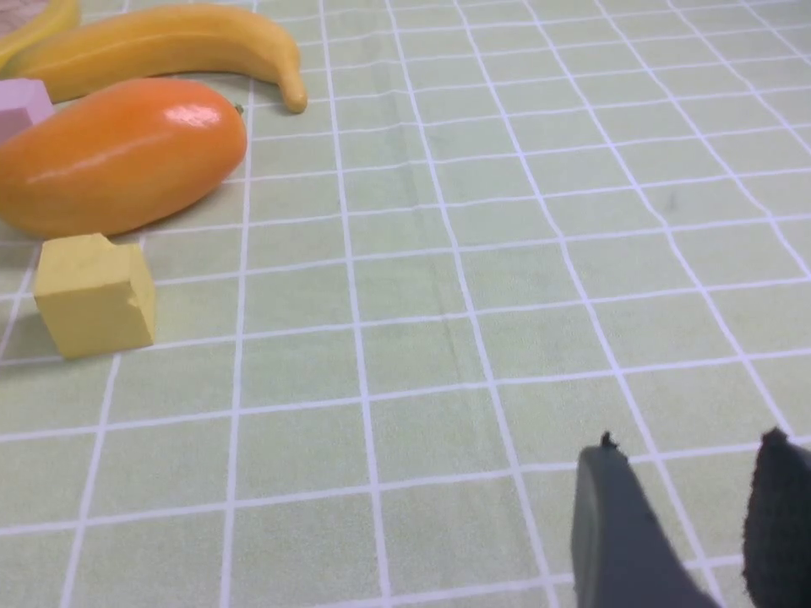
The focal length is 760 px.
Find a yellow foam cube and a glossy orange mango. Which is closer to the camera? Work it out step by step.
Yellow foam cube: at (95, 290), depth ≈ 28.9 cm
Glossy orange mango: at (132, 153), depth ≈ 34.5 cm
Compare the depths: 28.9 < 34.5
Answer: yellow foam cube
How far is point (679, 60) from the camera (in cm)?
46.2
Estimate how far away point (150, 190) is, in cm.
35.3
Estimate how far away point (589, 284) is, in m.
0.33
